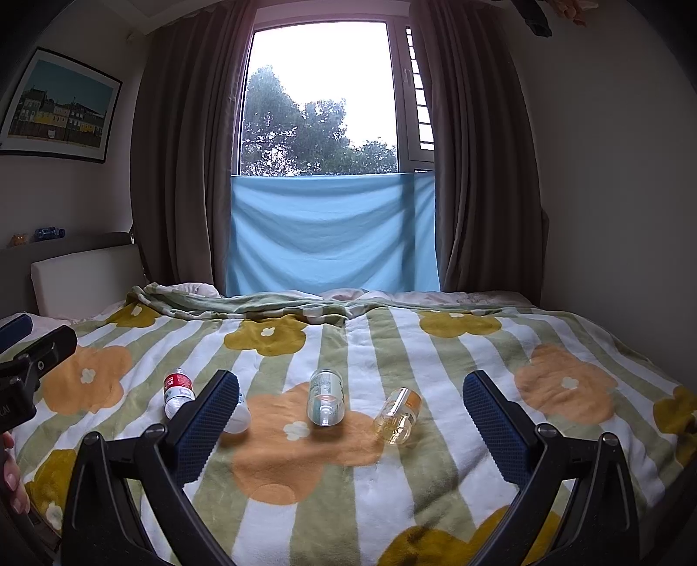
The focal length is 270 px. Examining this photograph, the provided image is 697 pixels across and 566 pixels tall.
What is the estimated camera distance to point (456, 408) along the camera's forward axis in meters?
0.421

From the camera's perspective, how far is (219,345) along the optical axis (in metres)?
0.662

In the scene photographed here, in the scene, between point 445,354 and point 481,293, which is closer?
point 445,354

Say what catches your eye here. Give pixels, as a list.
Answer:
- wall (619, 196)

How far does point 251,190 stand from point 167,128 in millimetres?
608

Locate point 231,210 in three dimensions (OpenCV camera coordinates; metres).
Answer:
(-0.597, -0.438, 1.222)

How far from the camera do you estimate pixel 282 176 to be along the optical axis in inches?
47.57

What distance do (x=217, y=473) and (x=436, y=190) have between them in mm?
1279

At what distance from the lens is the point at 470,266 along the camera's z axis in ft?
3.811

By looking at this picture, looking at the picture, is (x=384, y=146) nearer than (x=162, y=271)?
No

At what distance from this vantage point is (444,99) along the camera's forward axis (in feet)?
3.119

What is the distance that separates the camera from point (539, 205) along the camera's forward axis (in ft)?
3.308

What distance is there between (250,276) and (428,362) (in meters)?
1.045

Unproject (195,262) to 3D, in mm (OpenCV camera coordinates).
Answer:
(-701, -155, 1077)

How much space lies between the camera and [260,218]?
4.080ft

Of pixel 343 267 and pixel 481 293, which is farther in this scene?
pixel 343 267

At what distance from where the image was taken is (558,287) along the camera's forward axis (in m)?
0.972

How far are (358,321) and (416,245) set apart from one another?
694 millimetres
